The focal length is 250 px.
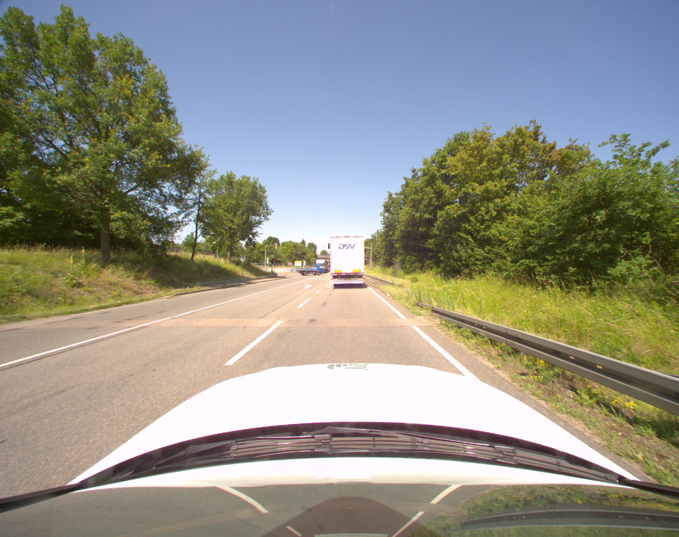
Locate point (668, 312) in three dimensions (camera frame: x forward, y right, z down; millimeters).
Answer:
(5168, 6585, 903)

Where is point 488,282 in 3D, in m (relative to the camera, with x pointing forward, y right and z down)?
(11.32, 6.41, 0.66)

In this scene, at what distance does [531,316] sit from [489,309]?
2013mm

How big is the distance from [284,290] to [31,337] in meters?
12.4

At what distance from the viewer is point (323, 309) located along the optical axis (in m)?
9.52

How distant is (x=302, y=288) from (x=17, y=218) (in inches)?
910

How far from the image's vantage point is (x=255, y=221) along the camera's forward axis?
33809mm

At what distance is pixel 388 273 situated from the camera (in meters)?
32.8

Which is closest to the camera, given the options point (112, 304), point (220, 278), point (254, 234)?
point (112, 304)

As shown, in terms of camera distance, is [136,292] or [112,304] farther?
[136,292]

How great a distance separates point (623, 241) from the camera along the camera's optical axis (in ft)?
22.8

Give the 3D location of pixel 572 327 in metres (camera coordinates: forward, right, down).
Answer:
(5.81, 5.22, 1.37)

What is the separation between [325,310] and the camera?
906cm

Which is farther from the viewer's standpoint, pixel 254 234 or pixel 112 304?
pixel 254 234

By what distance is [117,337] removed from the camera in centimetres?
567

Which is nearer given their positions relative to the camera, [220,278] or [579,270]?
[579,270]

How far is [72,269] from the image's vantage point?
557 inches

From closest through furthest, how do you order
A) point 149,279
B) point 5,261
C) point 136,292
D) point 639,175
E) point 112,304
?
point 639,175 → point 112,304 → point 5,261 → point 136,292 → point 149,279

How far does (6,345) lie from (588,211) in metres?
15.2

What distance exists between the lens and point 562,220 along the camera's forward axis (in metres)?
8.81

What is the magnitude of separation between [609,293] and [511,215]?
7.27 m

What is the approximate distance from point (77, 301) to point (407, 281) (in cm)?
2029

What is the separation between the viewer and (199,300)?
1254 centimetres
